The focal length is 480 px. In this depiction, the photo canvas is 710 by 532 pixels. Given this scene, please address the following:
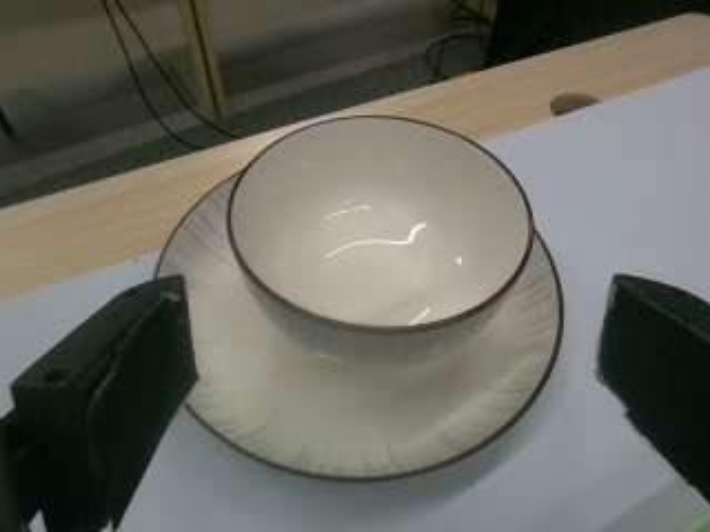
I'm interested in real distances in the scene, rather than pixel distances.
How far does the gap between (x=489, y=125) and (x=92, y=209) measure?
29.0 cm

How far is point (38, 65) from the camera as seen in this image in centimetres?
105.2

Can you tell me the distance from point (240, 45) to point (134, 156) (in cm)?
56.6

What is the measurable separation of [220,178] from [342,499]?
0.227m

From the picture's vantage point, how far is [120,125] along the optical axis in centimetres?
146.5

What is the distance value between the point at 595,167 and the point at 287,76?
1412mm

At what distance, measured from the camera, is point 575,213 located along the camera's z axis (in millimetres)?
284

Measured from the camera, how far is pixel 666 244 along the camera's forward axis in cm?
27.1

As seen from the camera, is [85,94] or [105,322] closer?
[105,322]

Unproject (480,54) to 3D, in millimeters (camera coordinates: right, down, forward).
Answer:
(433, -734, 1670)

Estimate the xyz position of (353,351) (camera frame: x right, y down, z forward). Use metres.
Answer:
(-0.001, 0.028, 0.160)

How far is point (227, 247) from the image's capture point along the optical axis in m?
0.246

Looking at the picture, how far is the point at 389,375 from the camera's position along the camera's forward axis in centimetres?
21.2

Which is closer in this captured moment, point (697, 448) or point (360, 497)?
point (697, 448)

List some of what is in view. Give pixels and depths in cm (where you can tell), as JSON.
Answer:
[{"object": "saucer", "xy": [242, 417], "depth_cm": 18.7}, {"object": "bowl", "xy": [380, 227]}]

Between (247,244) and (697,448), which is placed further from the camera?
(247,244)

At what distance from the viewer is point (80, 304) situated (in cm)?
23.7

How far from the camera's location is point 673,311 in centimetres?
7.7
